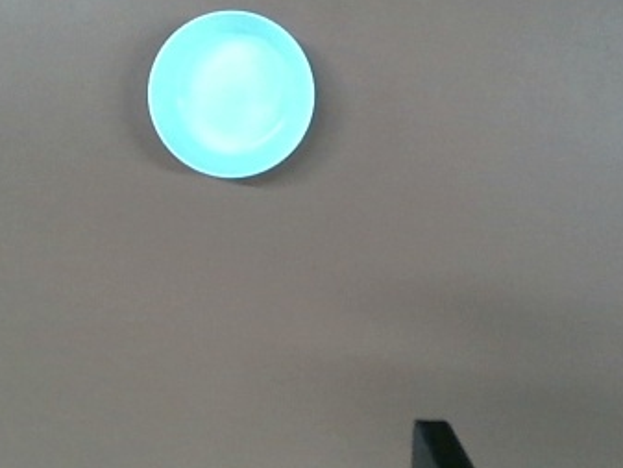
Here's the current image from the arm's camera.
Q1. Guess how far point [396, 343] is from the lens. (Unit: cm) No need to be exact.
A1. I'd say 60 cm.

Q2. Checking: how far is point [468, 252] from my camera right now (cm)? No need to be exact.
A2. Estimated at 58 cm.

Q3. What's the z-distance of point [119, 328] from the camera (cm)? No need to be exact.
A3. 58 cm, roughly.

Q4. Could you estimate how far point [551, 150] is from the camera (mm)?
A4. Point [551, 150] sits about 572 mm away.

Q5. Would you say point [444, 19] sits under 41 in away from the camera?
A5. yes

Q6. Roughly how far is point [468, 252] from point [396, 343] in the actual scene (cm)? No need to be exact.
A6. It's about 9 cm.

